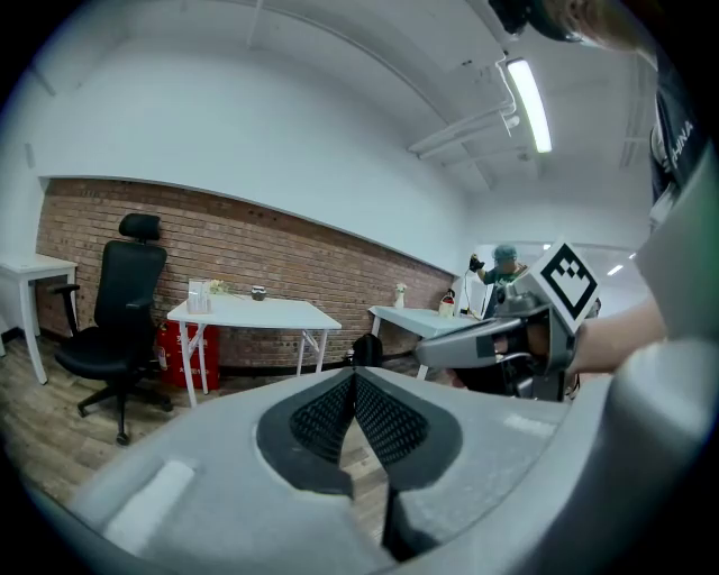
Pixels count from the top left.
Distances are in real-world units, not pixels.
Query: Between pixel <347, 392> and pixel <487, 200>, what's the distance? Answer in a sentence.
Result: They're about 3.81 m apart.
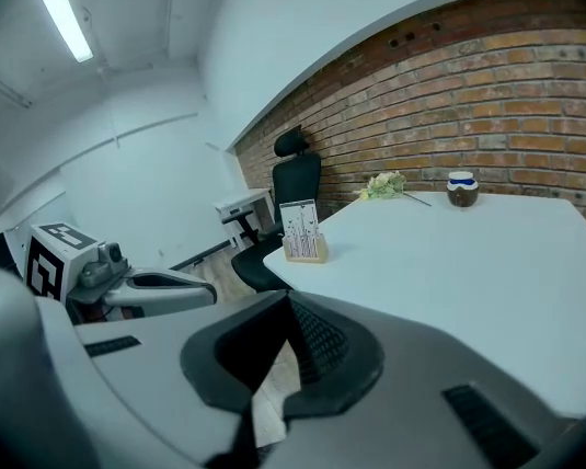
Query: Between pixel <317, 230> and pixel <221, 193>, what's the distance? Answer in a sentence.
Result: They're about 2.31 m apart.
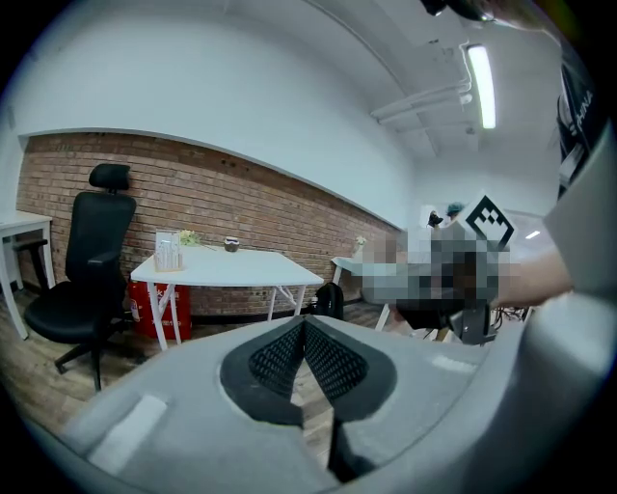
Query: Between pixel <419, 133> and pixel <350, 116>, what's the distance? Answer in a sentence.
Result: They're about 1.58 m apart.
